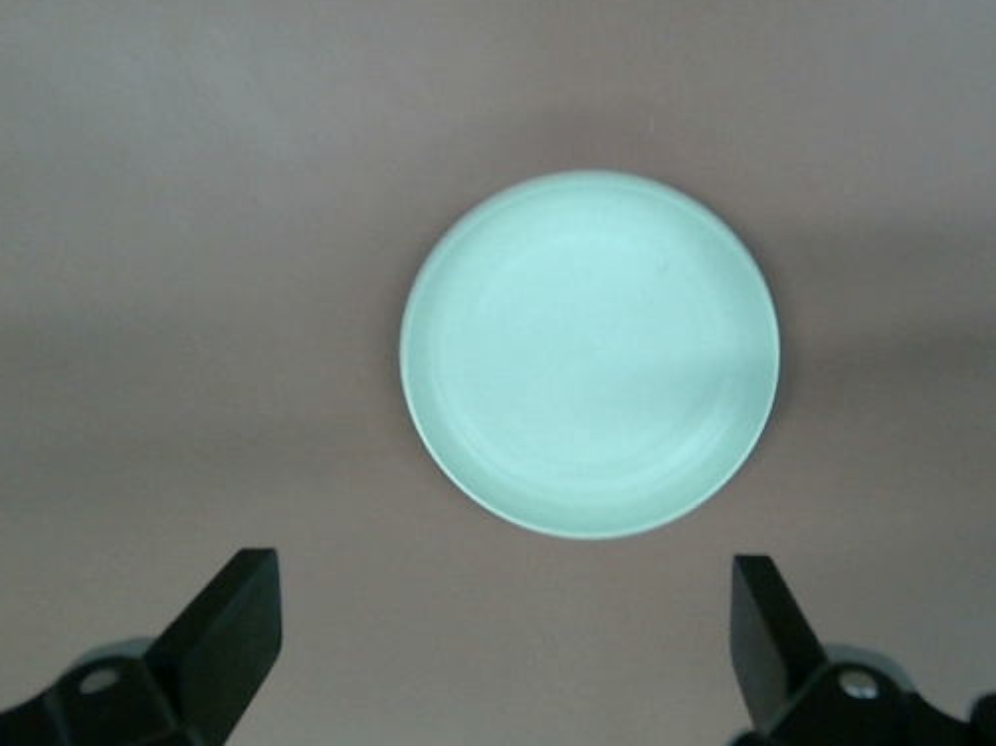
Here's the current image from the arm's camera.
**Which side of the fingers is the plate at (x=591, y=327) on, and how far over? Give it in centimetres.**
right: 3.1

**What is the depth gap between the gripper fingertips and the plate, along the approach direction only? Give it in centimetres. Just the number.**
31.8

